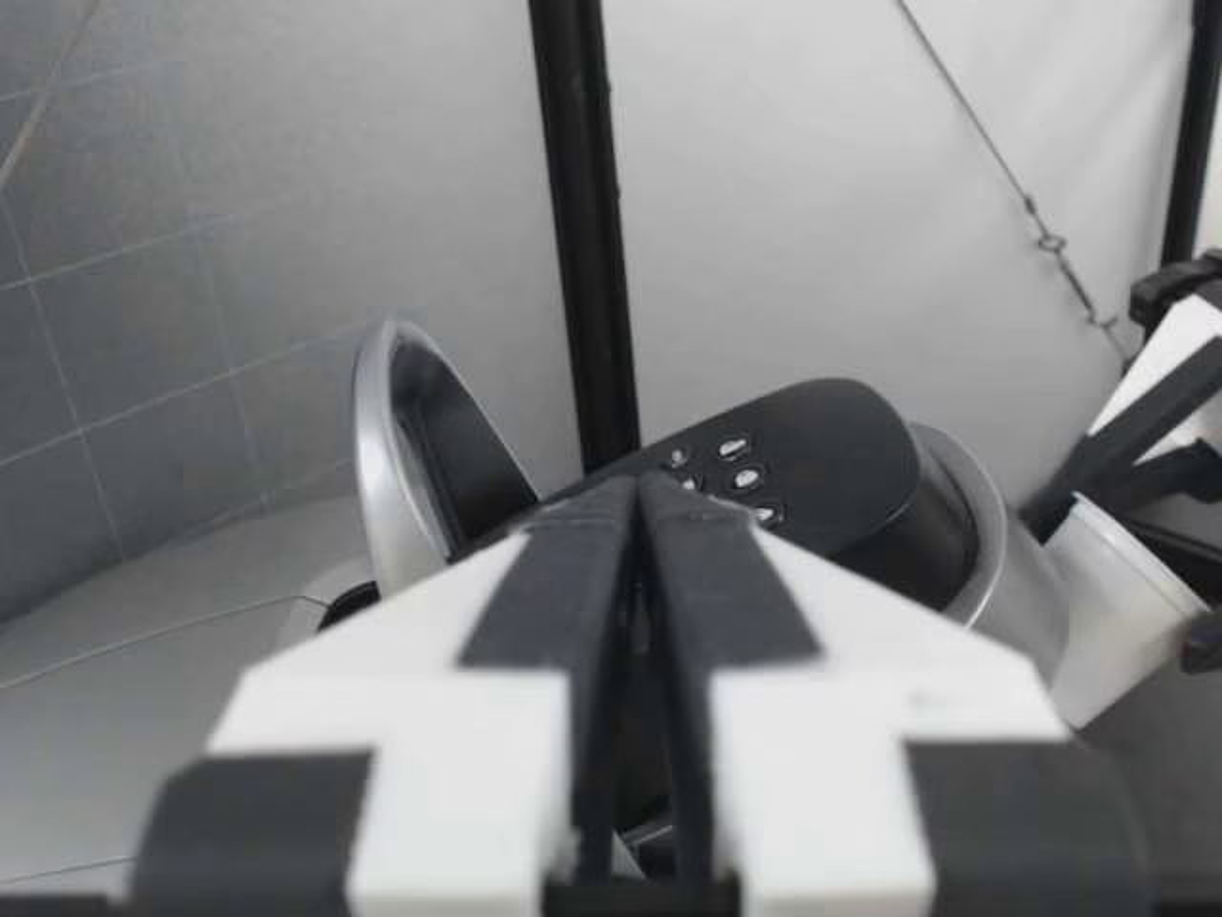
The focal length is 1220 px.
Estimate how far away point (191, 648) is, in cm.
31.4
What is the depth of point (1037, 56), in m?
0.695
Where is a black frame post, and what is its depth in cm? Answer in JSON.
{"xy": [569, 62], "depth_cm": 44.3}
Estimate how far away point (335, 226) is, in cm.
41.0
